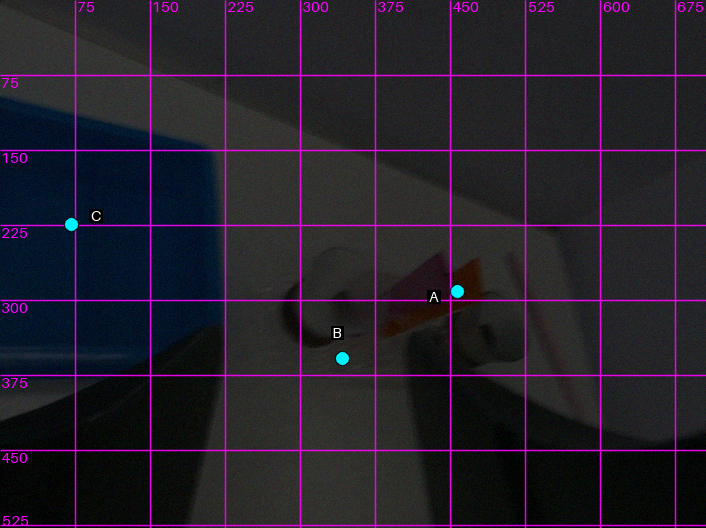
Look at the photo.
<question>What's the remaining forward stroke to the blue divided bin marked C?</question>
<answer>21.8 cm</answer>
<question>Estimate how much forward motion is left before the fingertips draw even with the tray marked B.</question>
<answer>18.4 cm</answer>
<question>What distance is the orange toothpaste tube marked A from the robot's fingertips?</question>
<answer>29.4 cm</answer>
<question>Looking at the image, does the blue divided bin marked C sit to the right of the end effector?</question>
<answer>no</answer>
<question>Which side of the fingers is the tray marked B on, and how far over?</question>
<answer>right 1.9 cm</answer>
